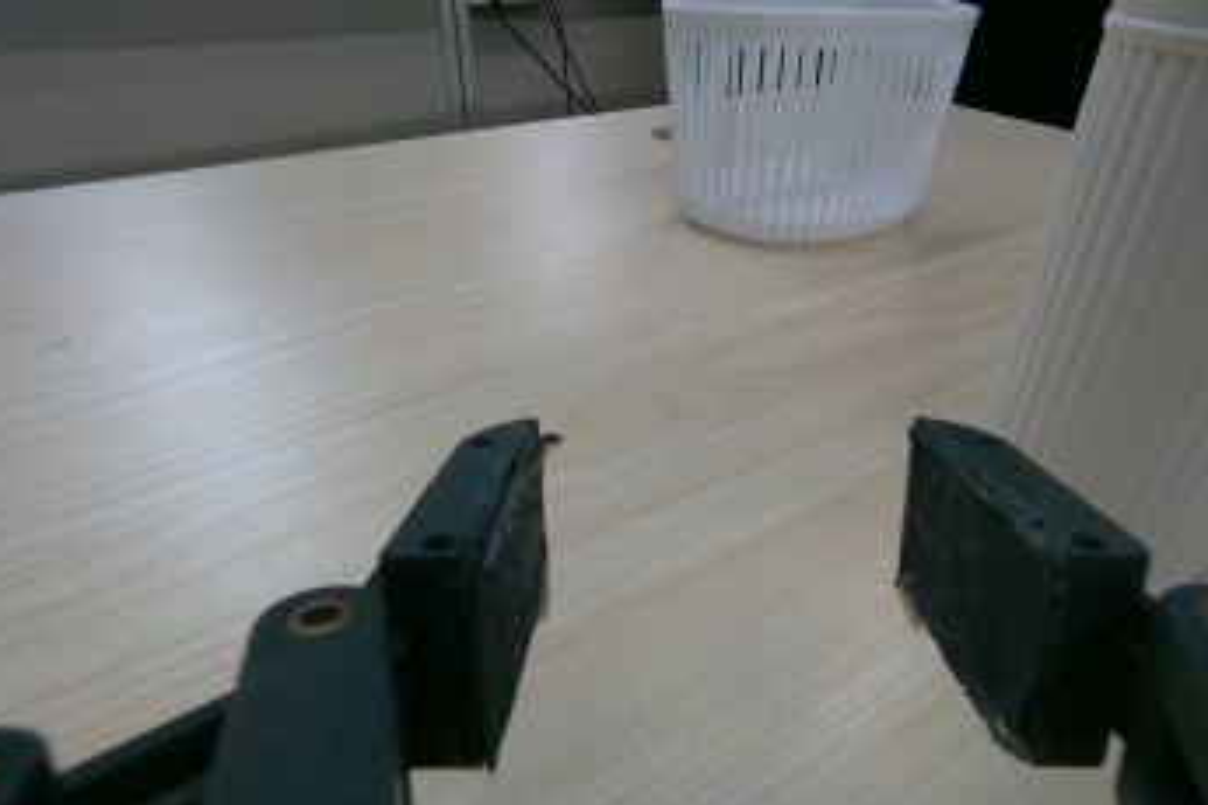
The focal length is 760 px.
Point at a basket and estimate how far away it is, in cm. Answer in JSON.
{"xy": [810, 82], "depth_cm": 30.3}
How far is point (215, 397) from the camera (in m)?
0.23
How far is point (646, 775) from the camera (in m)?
0.14
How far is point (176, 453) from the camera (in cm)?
20.8
